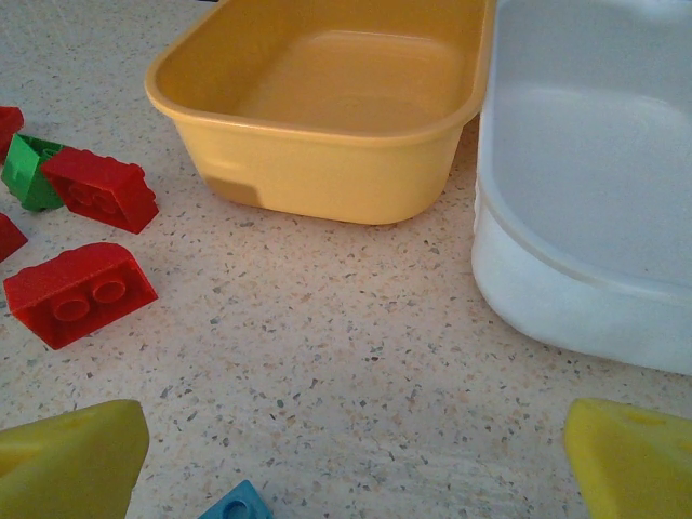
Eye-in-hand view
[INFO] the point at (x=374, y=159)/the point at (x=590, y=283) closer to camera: the point at (x=590, y=283)
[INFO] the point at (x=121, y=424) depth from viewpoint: 3.3 inches
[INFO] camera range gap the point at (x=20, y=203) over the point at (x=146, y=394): 2.6 inches
